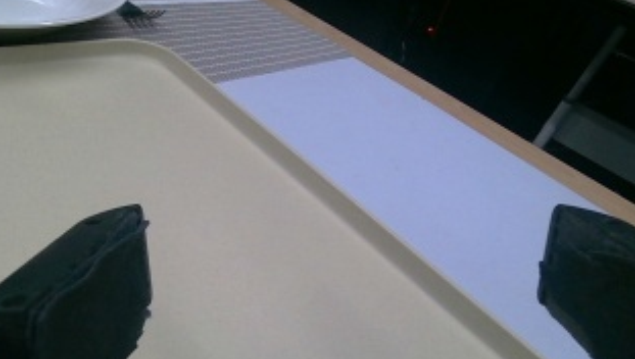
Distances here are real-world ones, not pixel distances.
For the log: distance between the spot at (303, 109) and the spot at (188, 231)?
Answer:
Approximately 6.8 inches.
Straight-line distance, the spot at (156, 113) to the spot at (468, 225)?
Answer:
Around 8.7 inches, point to point.
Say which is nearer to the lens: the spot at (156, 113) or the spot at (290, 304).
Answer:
The spot at (290, 304) is closest.
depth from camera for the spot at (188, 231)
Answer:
I'd say 8.7 inches.
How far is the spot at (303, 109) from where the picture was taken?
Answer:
The spot at (303, 109) sits about 14.3 inches away.
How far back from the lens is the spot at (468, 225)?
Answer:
11.8 inches, roughly.
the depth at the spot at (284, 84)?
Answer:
The camera is 15.2 inches from the spot at (284, 84).
